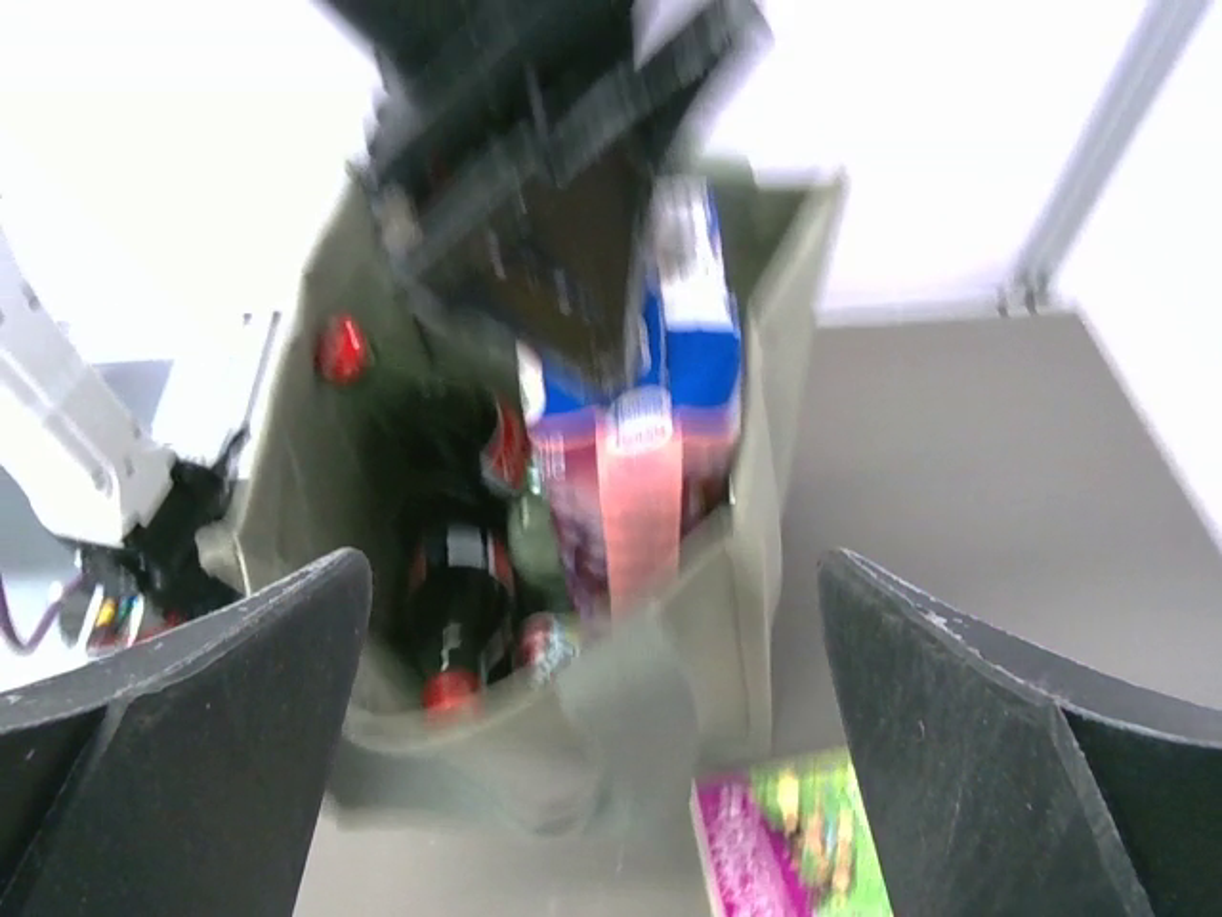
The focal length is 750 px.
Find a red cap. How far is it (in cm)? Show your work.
Position in the image: (340, 354)
Opposite edges: (319, 373), (362, 329)
Size in pixels = √((362 - 319)² + (373 - 329)²) = 62 px
Physical size ≈ 2.8 cm
Distance from the camera = focal length · physical size / size in pixels = 750 · 2.8 / 62 = 33.9 cm
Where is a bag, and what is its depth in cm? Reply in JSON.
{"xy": [587, 749], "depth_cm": 28.0}
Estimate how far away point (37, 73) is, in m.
0.557
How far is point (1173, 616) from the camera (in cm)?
53.8
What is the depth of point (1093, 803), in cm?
6.7
